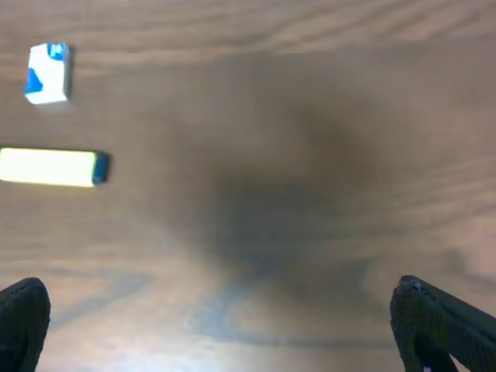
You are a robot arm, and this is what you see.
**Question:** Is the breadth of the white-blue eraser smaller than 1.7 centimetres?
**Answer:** no

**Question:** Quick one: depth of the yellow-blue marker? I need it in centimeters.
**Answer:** 27 centimetres

